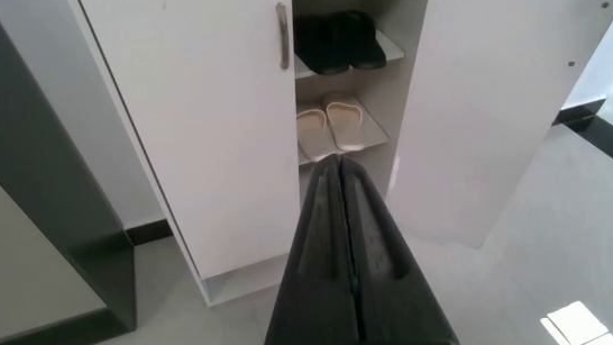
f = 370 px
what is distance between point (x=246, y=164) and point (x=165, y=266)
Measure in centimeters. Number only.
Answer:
52.9
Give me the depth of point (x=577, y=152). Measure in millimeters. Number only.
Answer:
1291
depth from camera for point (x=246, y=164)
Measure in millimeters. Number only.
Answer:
643
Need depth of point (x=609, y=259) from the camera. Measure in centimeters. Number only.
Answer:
101.6
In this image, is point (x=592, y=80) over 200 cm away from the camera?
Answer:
Nope.
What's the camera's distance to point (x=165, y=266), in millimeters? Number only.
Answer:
1002
